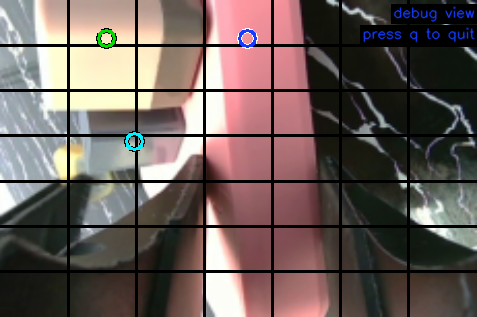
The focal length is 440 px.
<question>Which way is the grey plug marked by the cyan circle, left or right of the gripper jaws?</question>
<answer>left</answer>
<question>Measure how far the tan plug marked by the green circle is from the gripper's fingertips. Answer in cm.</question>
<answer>6.6 cm</answer>
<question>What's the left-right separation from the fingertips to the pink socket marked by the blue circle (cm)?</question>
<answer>0.5 cm left</answer>
